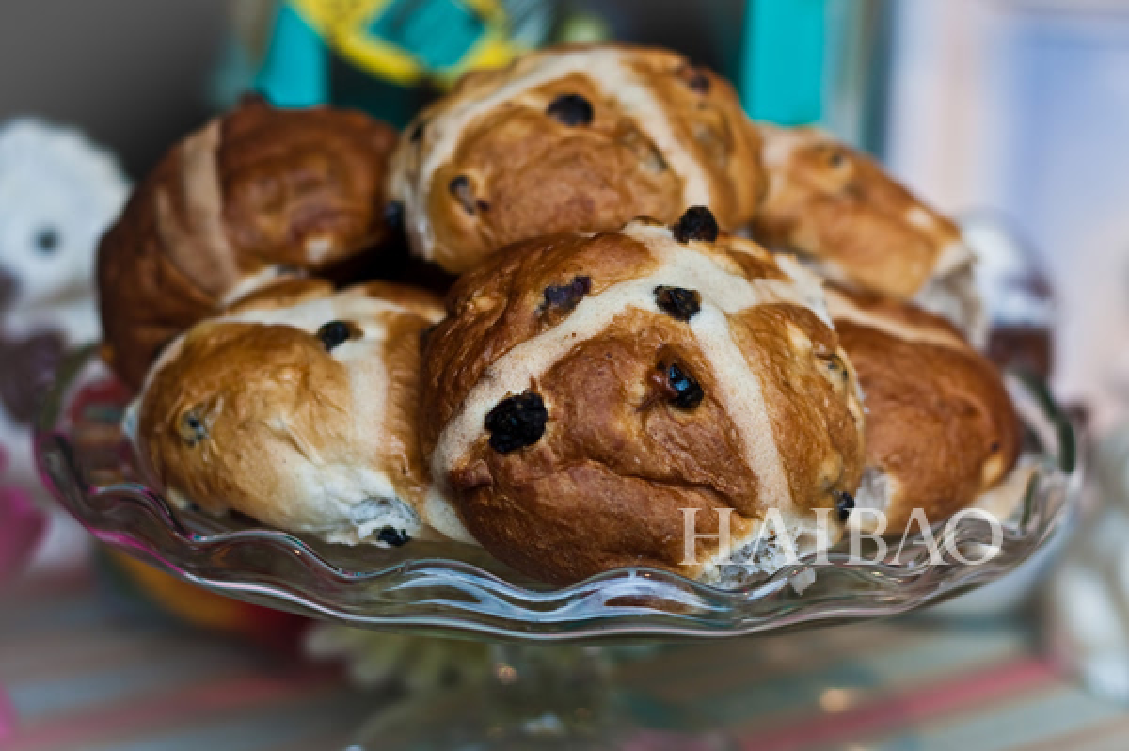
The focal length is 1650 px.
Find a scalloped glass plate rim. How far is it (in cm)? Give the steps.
Location: (571, 605)
Opposite edges: (66, 507), (1022, 559)
Span in the image = √((1022 − 66)² + (559 − 507)²) = 957 px
True span ≈ 19.1 cm
Depth = focal length × true span / span in the image = 1650 × 19.1 / 957 = 32.9 cm
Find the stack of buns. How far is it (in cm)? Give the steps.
Location: (552, 324)
Opposite edges: (100, 287), (996, 377)
Span in the image = √((996 − 100)² + (377 − 287)²) = 901 px
True span ≈ 19.9 cm
Depth = focal length × true span / span in the image = 1650 × 19.9 / 901 = 36.4 cm
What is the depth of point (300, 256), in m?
0.401
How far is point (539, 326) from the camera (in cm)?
33.6
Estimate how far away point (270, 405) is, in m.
0.353
